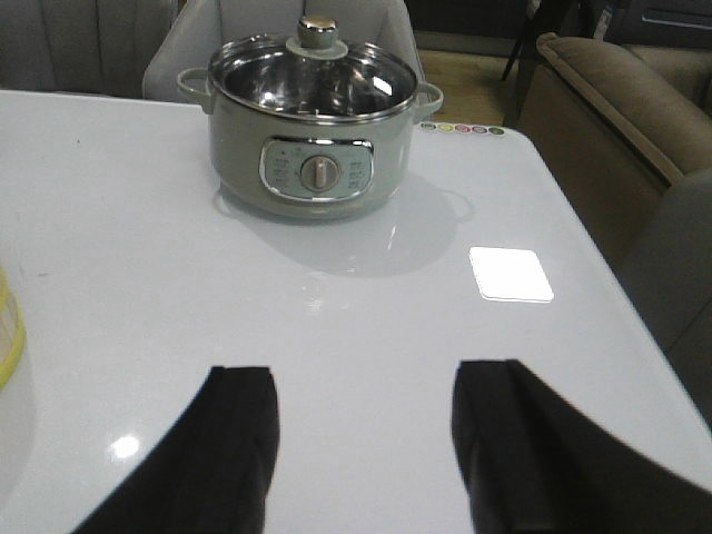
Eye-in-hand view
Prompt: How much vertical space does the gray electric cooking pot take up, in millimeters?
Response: Its top is 191 mm up.

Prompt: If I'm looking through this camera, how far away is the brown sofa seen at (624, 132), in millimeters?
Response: Close to 1251 mm.

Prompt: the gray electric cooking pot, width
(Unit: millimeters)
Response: Something like 255 mm.

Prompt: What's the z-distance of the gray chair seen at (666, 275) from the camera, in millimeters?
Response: It's about 845 mm away.

